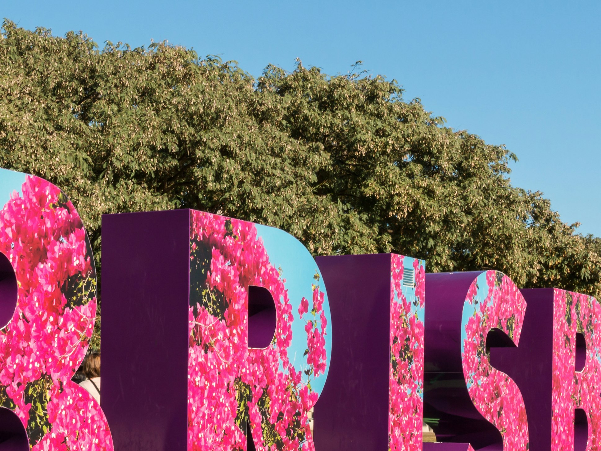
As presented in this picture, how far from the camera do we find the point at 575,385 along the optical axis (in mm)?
15871

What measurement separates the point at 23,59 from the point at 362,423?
16.6 meters

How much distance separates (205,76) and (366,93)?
463 cm

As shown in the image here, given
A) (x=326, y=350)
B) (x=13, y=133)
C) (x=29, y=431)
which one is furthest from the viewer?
(x=13, y=133)

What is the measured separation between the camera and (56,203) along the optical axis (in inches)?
332

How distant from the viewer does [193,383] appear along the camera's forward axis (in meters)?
9.46

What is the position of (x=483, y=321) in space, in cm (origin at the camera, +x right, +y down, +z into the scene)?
(227, 120, 1393)

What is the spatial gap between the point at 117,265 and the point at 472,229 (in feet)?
61.8

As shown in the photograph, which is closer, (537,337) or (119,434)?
(119,434)

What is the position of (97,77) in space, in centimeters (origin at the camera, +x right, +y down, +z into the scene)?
(-467, -340, 2578)

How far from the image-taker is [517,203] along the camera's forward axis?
98.0 ft

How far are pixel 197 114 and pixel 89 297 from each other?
14.9 meters

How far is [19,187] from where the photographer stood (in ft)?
26.4

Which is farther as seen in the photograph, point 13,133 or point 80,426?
point 13,133

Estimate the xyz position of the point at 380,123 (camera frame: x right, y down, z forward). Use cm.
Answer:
(200, -254, 2829)

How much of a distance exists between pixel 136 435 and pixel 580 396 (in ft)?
27.4

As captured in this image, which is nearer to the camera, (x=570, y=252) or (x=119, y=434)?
(x=119, y=434)

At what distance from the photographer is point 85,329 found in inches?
341

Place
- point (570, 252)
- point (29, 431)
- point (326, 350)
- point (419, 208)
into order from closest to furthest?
point (29, 431)
point (326, 350)
point (419, 208)
point (570, 252)

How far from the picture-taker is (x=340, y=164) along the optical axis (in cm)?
2815

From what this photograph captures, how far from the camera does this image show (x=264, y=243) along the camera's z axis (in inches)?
419

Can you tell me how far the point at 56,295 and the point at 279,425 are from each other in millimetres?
3085

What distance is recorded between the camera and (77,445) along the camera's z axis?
332 inches
